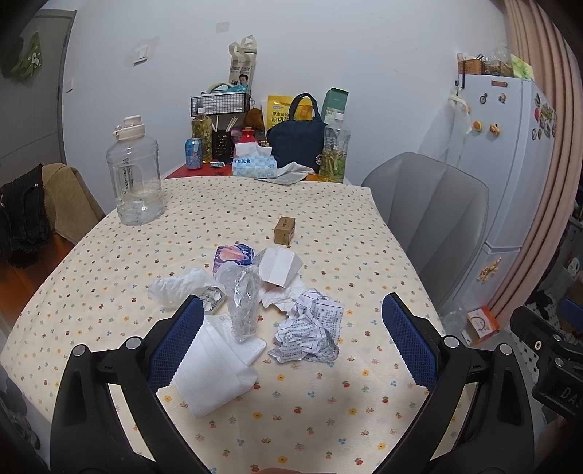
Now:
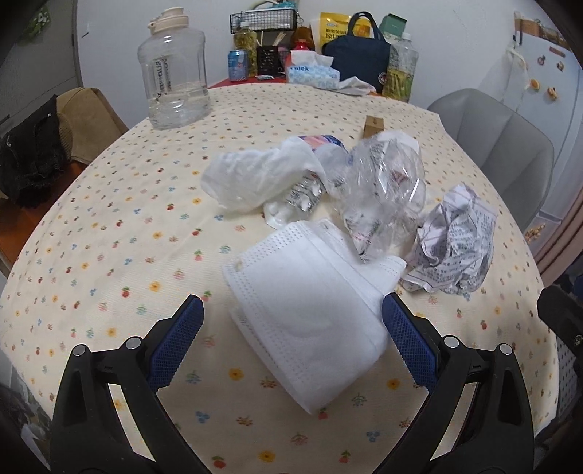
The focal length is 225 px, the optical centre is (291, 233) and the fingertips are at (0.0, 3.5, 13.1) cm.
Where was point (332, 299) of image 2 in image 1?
[212, 369]
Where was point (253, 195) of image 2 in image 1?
[178, 300]
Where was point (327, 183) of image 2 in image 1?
[225, 290]
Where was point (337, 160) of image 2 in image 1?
[232, 274]
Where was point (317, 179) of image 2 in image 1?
[217, 289]
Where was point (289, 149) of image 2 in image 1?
[193, 276]
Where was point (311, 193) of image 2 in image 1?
[212, 299]
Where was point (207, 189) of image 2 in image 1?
[152, 296]
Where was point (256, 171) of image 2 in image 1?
[177, 289]
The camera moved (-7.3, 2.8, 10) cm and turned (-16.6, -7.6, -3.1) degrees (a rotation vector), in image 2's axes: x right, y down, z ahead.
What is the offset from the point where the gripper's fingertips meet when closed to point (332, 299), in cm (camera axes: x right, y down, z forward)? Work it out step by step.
Match in image 1: (212, 369)
Lens distortion: too large to triangulate
Depth ≈ 11.1 cm
Right of the camera ≈ 2.1 cm
Down from the camera ≈ 3.4 cm
Offset = (right, down, depth) - fingertips = (2.1, 3.4, 11.1) - (0.0, 3.5, 13.1) = (2.1, -0.1, -2.0) cm
Between the fingers? maybe
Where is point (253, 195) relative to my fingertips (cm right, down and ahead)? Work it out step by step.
Match in image 1: (178, 300)
Lens distortion: too large to triangulate
Depth ≈ 15.2 cm
Right of the camera = (x - centre x) * depth / focal length = (253 - 291) * 15.2 / 225 = -2.6 cm
Down from the camera = (y - centre y) * depth / focal length = (195 - 233) * 15.2 / 225 = -2.6 cm
Offset = (right, down, depth) - fingertips = (-2.6, -2.6, 15.2) - (0.0, 3.5, 13.1) = (-2.6, -6.1, 2.1) cm
Between the fingers? no
